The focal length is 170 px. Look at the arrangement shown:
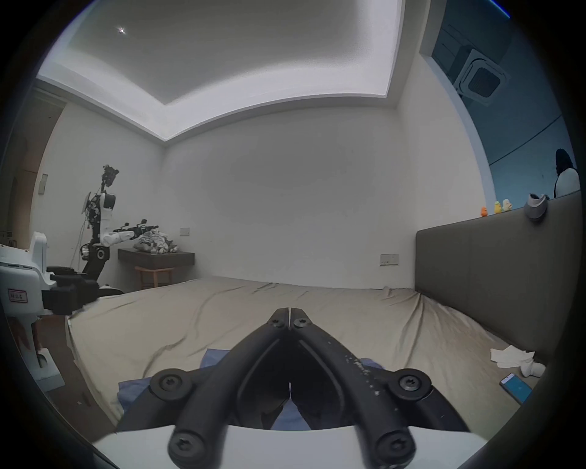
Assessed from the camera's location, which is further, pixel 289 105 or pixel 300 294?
pixel 289 105

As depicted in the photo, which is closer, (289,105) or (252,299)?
(252,299)

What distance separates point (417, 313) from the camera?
28.18 inches

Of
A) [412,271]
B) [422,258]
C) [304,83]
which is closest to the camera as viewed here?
[422,258]

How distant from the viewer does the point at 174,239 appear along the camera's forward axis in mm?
1868

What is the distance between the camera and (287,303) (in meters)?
1.042

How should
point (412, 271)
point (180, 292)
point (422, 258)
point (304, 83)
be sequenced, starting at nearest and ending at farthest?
point (180, 292) < point (422, 258) < point (412, 271) < point (304, 83)

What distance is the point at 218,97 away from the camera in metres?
1.545

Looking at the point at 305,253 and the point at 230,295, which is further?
the point at 305,253

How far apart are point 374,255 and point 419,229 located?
48.5 centimetres

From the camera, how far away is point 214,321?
0.698 meters

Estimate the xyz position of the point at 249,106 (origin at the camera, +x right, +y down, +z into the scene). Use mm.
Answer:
(-493, -1449, 1564)

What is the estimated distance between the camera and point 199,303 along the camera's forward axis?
2.906 feet

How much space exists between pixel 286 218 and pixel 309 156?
63.7 centimetres

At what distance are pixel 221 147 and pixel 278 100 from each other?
2.773 feet

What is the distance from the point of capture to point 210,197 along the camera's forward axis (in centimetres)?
175.8

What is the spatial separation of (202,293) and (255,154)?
140.4 cm

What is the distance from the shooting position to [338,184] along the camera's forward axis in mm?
1458

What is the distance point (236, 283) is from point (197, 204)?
3.475ft

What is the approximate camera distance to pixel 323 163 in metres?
1.496

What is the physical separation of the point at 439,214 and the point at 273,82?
80.64 inches

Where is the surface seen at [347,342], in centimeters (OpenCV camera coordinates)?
(21.0, 41.2, 56.6)

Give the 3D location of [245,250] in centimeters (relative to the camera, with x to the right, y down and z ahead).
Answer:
(-45.9, 14.8, 162.2)
